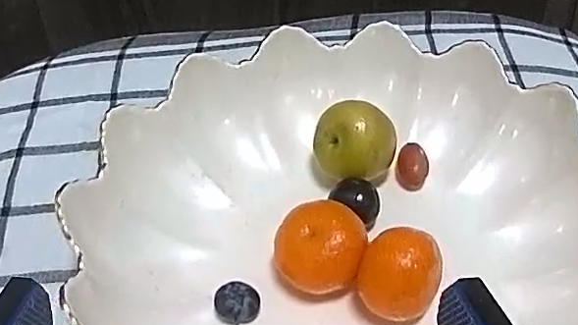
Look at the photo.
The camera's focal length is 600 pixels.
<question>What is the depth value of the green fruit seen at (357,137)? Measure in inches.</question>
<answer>12.8 in</answer>
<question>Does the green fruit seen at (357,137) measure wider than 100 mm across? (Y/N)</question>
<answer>N</answer>
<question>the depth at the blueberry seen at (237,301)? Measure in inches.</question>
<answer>11.0 in</answer>
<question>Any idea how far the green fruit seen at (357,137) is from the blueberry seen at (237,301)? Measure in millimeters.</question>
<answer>112 mm</answer>
